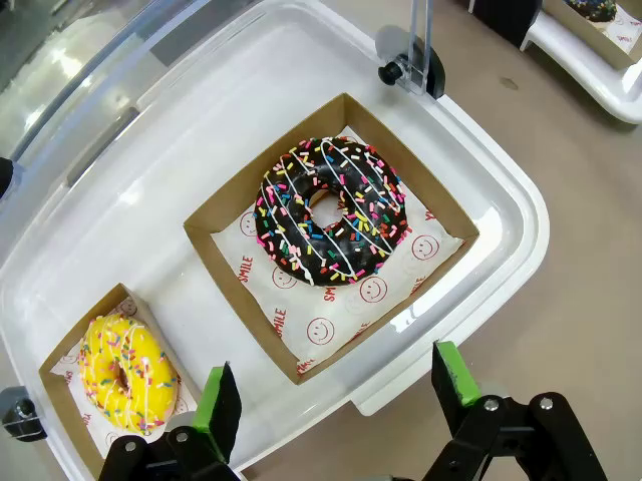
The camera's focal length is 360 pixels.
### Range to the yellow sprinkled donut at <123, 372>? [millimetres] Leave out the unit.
238

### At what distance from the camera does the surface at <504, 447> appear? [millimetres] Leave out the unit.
86

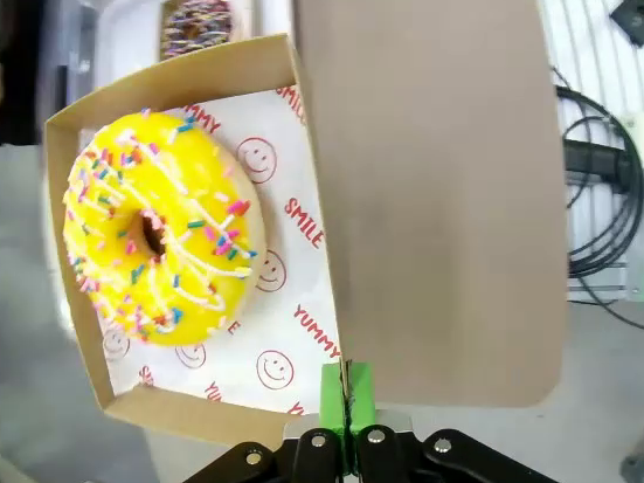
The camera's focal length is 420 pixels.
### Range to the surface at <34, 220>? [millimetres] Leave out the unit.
2125

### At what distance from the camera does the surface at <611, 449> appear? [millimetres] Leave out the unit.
1030

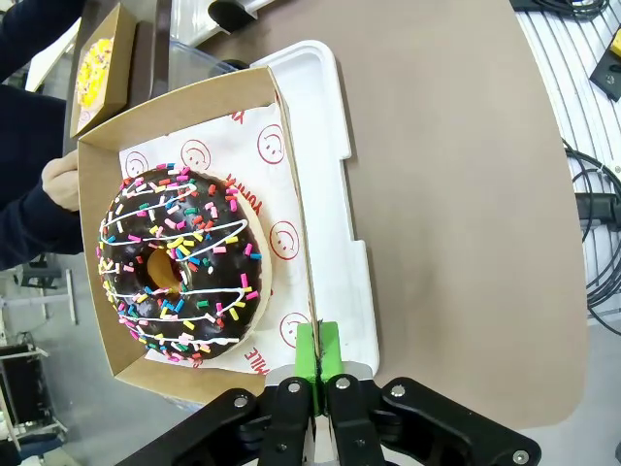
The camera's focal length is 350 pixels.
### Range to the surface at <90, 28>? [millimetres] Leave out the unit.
417

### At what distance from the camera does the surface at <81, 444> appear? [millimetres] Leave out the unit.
2869

